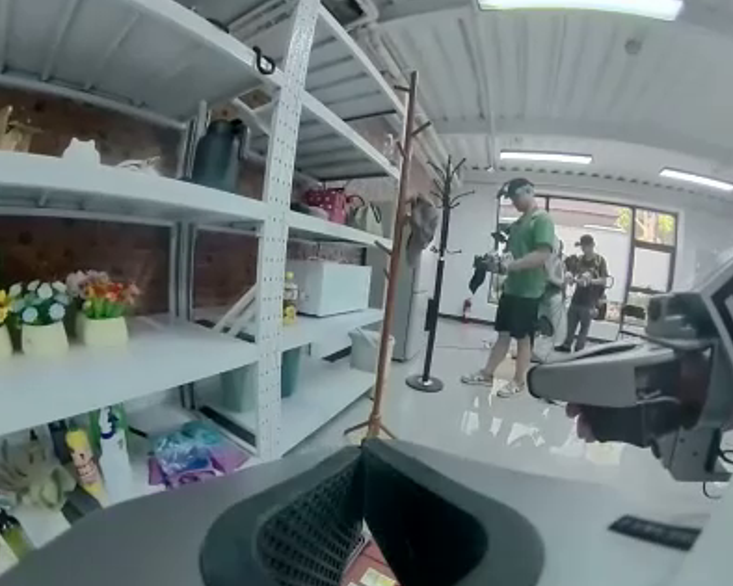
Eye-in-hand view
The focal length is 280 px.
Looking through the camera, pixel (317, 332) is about 110.9 centimeters away.
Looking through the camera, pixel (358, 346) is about 187.4 centimeters away.
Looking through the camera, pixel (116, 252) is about 90.1 centimeters away.
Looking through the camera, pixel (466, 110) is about 306.2 centimeters away.
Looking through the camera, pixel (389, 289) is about 113.8 centimeters away.
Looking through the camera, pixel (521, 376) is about 218.9 centimeters away.
